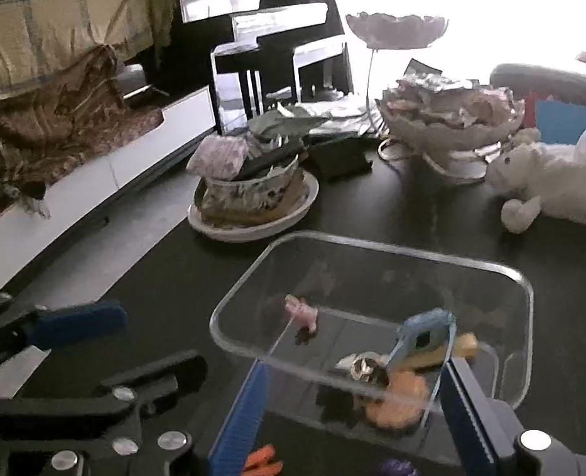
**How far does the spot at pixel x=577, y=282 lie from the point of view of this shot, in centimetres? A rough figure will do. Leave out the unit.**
38

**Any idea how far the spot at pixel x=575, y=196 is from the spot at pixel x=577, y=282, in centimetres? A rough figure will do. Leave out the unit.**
15

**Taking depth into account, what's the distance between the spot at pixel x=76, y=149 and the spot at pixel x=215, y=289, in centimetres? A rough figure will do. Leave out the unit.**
117

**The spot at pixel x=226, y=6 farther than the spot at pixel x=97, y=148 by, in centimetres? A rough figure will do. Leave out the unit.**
65

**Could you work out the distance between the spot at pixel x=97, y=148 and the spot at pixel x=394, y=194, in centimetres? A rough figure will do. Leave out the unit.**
116

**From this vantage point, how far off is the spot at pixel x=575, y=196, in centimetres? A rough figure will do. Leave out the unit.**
45

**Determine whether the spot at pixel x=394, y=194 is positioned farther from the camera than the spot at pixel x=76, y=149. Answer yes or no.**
no

